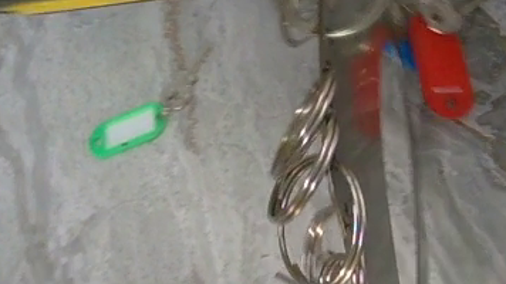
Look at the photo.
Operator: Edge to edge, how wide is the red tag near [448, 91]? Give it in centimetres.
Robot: 1.9
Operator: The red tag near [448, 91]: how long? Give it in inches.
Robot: 1.5
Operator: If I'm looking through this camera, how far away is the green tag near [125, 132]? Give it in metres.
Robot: 0.294
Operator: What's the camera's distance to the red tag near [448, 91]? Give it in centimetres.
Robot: 21.9
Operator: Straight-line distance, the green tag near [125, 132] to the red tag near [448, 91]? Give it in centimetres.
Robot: 16.4
